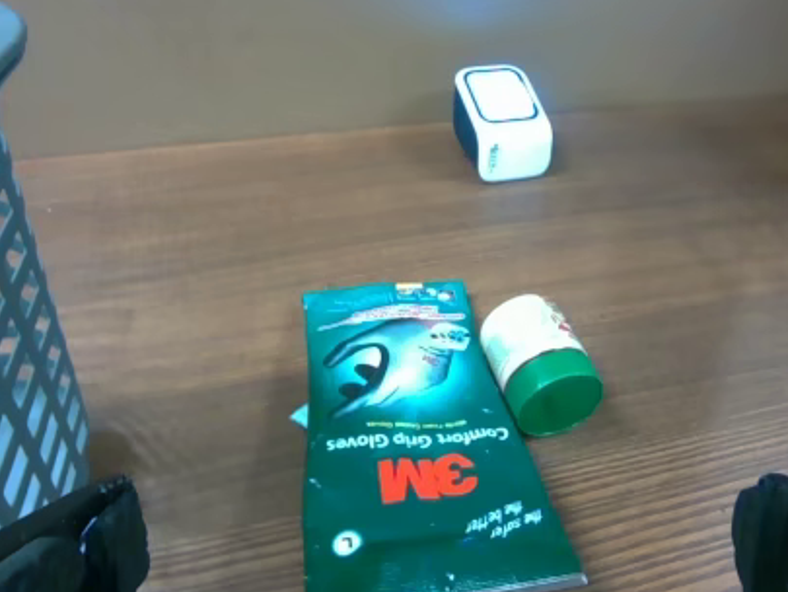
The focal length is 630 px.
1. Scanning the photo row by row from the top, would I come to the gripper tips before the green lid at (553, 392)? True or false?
False.
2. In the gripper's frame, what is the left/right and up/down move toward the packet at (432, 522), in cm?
Left 0.9 cm, then down 19.3 cm.
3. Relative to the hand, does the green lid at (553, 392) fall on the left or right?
Right.
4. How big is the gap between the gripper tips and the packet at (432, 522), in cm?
26.3 cm.
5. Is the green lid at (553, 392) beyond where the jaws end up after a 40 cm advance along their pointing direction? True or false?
False.
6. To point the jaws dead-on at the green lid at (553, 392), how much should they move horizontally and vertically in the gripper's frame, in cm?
Right 6.9 cm, then down 17.7 cm.
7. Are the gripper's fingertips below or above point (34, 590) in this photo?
Above.
